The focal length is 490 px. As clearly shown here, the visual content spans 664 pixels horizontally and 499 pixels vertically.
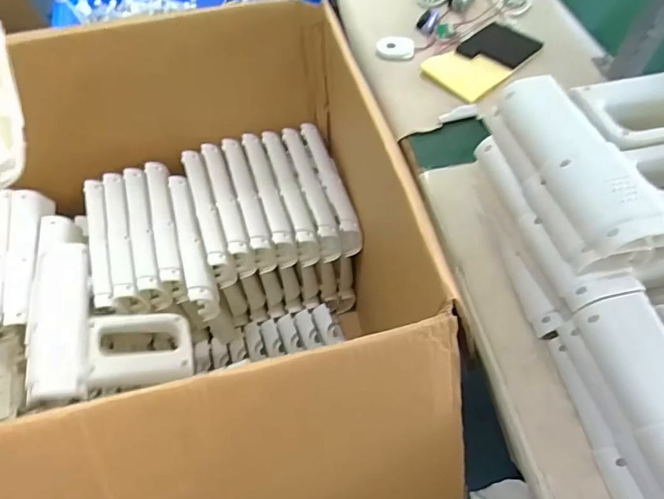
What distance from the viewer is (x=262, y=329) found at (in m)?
0.784

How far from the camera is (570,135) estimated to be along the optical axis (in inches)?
17.09

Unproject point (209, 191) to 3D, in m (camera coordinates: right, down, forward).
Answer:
(-0.173, -0.082, 0.691)

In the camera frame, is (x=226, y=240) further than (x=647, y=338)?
Yes

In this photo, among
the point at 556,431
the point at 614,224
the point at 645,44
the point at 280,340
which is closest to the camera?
the point at 614,224

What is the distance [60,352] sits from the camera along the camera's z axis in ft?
1.878

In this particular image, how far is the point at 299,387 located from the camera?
51.3 centimetres

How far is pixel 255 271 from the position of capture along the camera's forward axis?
2.245 feet

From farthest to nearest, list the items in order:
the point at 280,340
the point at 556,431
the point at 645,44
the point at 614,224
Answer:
the point at 280,340
the point at 645,44
the point at 556,431
the point at 614,224

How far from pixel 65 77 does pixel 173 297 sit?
0.339 metres

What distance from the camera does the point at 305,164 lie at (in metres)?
0.711

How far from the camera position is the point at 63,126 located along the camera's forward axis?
708mm

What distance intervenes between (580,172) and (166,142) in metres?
0.606

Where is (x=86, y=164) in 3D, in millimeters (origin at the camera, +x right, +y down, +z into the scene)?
(-376, -130, 747)

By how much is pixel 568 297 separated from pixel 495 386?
112mm

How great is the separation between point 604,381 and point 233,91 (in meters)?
0.615

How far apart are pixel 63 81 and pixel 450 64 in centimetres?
54.7

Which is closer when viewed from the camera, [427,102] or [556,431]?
[556,431]

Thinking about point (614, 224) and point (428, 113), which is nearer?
point (614, 224)

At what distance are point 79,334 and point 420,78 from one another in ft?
1.885

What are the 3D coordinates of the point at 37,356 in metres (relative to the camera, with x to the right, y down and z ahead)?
(-0.343, 0.125, 0.569)

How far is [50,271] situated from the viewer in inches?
24.87

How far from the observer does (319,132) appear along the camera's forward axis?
0.743m
